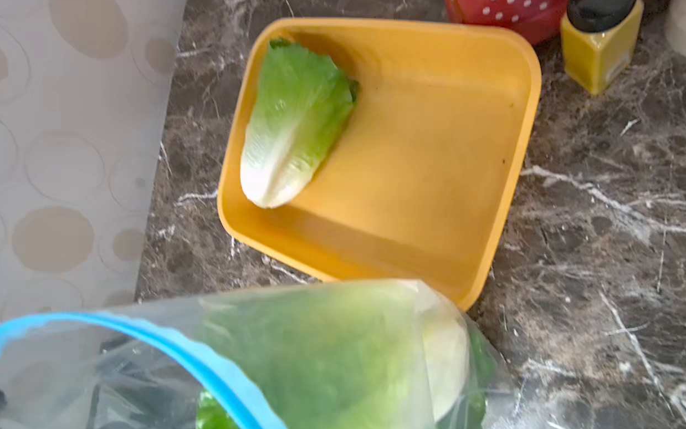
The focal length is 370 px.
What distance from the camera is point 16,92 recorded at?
62.6 cm

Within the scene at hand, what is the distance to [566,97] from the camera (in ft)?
1.111

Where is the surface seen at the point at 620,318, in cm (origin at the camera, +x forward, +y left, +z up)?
(28.9, -24.3, -8.4)

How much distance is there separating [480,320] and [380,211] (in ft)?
0.526

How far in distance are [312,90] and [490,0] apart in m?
0.192

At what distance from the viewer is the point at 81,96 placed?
0.686m

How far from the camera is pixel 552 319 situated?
32.0cm

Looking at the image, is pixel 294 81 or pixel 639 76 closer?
pixel 639 76

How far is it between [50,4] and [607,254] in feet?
2.661

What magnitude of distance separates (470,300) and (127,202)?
687 millimetres

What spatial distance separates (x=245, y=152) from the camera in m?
0.448

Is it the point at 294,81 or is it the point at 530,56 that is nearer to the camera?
the point at 530,56

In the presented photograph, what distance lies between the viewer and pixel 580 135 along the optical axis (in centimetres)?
32.7

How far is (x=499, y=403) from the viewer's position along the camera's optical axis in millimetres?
337

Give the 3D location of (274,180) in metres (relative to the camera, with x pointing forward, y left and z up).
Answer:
(0.447, 0.075, 0.034)

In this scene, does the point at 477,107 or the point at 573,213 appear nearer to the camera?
the point at 573,213

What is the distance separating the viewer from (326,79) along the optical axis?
413 mm
